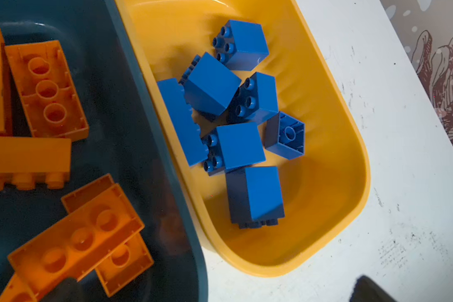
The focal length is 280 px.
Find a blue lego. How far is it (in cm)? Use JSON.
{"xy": [239, 42], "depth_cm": 25.4}
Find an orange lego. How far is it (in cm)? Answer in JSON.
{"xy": [37, 61], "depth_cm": 18.5}
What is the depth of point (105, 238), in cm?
16.8
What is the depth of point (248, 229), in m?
0.235
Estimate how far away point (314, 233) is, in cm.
19.9
